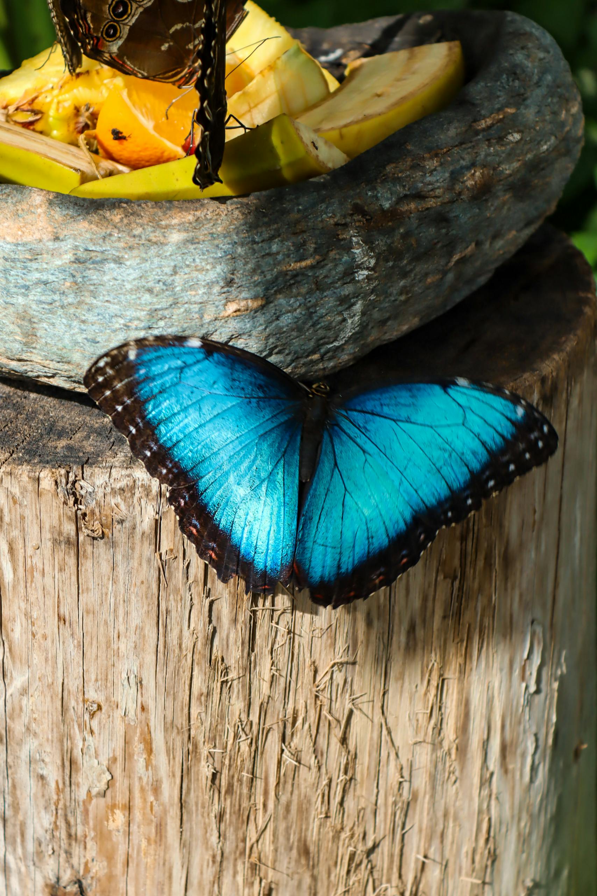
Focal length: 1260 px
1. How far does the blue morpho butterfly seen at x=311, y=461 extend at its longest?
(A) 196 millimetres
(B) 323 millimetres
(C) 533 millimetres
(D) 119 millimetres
D
